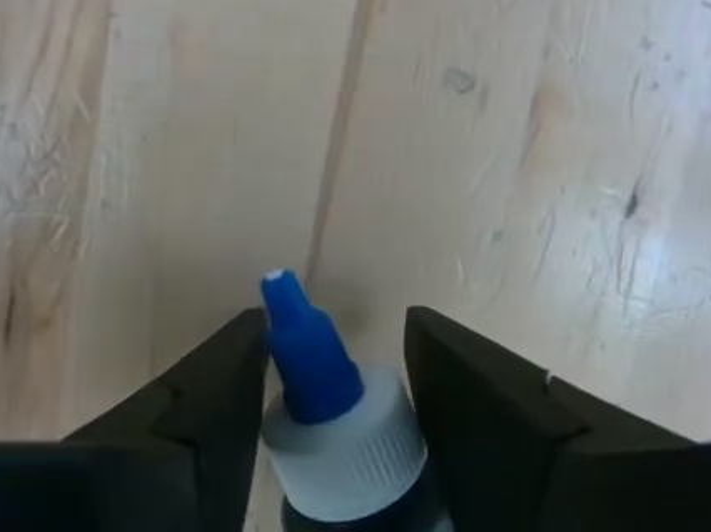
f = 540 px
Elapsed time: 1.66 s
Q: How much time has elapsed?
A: 1.66 s
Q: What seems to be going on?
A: The gripper seems to be grasping or holding a bottle with a blue tip.
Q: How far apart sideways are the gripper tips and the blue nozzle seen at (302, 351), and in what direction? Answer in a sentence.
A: The side offset from the fingertips to the blue nozzle seen at (302, 351) works out to 0.8 centimetres left.
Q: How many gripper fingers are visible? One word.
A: Two
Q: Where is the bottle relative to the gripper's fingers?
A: The bottle is between the two black gripper fingers.
